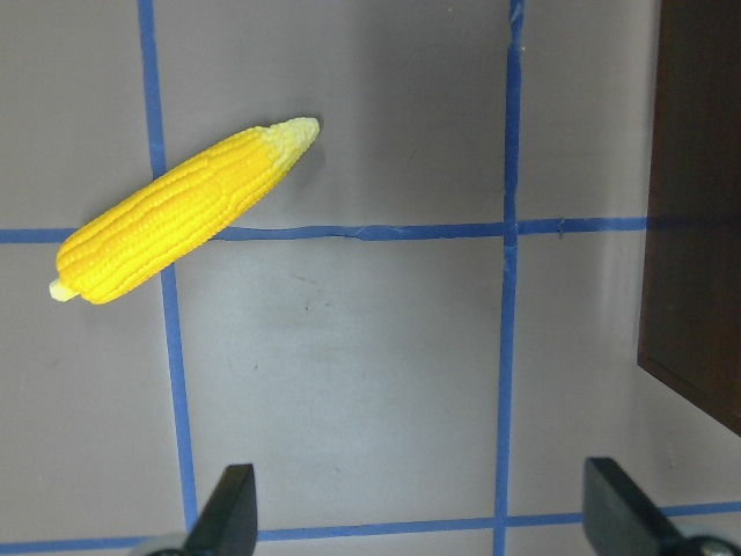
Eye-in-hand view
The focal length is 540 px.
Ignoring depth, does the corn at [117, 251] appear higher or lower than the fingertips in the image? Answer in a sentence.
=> The corn at [117, 251] is higher in the image.
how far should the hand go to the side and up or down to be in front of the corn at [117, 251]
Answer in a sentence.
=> The in-plane displacement between the gripper axis and the corn amounts to 0.167 m left and 0.056 m up.
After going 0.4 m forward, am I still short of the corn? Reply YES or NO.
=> NO.
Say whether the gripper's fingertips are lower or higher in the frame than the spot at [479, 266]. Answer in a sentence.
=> In the frame, the gripper's fingertips appear lower than the spot at [479, 266].
